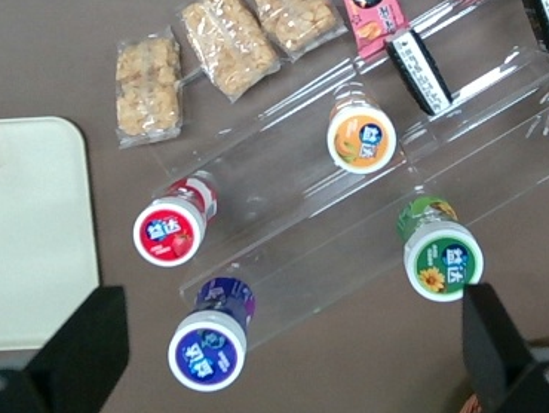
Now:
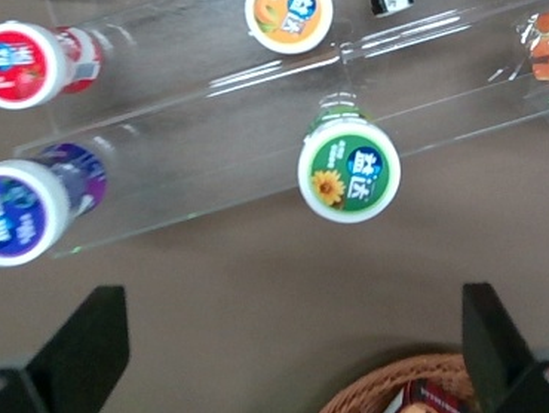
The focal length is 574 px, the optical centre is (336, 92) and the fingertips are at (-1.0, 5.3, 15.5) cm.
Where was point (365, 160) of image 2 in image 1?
[454, 254]
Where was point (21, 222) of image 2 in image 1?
[219, 357]
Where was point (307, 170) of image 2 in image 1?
[414, 270]
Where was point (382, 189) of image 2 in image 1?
[472, 271]
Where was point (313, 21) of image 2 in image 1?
[383, 145]
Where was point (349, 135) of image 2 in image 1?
[438, 240]
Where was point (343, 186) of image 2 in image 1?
[443, 276]
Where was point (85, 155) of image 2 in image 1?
[235, 284]
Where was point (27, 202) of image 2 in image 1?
[219, 343]
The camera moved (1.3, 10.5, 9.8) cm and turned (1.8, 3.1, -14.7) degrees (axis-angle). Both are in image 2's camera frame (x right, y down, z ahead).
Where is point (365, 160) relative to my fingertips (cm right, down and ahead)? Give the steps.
Same point in image 1: (454, 254)
Lens distortion: small
Without the rotation = (454, 254) rotated by (-1.8, -3.1, 14.7) degrees = (376, 293)
Disparity in y = 293 − 160 = 133 px
Pixels from centre = 293 − 92 = 201 px
Depth = (focal length × move down − pixels from centre × move ahead) / disparity = (574 × 10.5 − 201 × 9.8) / 133 = (6027 − 1969.8) / 133 = 4057.2 / 133 = 30.5 cm
Right of the camera = (x − centre x) × depth / focal length = (365 − 336) × 30.5 / 574 = 1.5 cm
Down from the camera = (y − centre y) × depth / focal length = (160 − 92) × 30.5 / 574 = 3.6 cm
Offset = (right, down, depth) − fingertips = (1.5, 3.6, 30.5) − (-1.0, 5.3, 15.5) = (2.5, -1.7, 15.0) cm
Would closing now pinch that exact spot? no
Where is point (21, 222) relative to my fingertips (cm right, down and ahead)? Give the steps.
Same point in image 1: (219, 357)
Lens distortion: small
Without the rotation = (219, 357) rotated by (-1.8, -3.1, 14.7) degrees = (117, 340)
Disparity in y = 340 − 222 = 118 px
Pixels from centre = 340 − 92 = 248 px
Depth = (focal length × move down − pixels from centre × move ahead) / disparity = (574 × 10.5 − 248 × 9.8) / 118 = (6027 − 2430.4) / 118 = 3596.6 / 118 = 30.5 cm
Right of the camera ≈ -16.9 cm
Down from the camera ≈ 6.9 cm
Offset = (right, down, depth) − fingertips = (-16.9, 6.9, 30.5) − (-1.0, 5.3, 15.5) = (-15.9, 1.6, 15.0) cm
Would closing now pinch that exact spot? no
